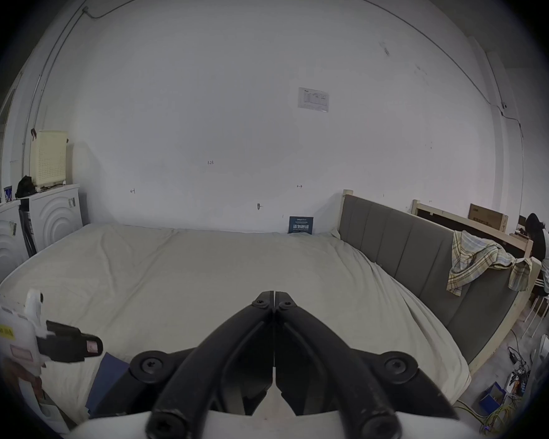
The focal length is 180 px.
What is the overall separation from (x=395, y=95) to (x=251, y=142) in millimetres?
1354

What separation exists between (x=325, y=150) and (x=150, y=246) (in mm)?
1259

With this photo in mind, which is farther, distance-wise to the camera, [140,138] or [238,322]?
[140,138]

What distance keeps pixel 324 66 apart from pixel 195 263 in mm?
1555

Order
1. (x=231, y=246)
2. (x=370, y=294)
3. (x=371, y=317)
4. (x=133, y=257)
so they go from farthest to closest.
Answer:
(x=231, y=246) > (x=133, y=257) > (x=370, y=294) > (x=371, y=317)

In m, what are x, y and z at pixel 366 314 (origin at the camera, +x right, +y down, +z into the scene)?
(0.295, 0.307, 0.468)

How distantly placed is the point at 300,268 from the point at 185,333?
1.715 feet

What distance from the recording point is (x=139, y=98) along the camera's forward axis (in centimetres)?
86.9

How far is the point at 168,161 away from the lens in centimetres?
104.5

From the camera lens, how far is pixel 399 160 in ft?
4.042

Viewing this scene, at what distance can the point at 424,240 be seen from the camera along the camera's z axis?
47.7 cm

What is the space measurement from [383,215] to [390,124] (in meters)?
0.998

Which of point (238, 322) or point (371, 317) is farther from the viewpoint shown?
point (371, 317)

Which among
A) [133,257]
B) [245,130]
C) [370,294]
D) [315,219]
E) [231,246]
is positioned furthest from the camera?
[315,219]

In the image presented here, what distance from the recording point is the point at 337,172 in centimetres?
120.7

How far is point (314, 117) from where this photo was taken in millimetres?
1086

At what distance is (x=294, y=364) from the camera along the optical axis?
0.070 m

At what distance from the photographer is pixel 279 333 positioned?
0.085 metres

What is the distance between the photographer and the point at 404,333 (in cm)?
36.1

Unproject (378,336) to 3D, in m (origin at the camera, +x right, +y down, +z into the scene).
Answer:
(0.299, 0.337, 0.377)

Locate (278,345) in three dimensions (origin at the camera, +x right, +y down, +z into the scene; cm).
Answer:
(0.2, 7.2, 8.4)

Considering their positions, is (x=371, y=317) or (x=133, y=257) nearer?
(x=371, y=317)

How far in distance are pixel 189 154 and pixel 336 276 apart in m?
1.128
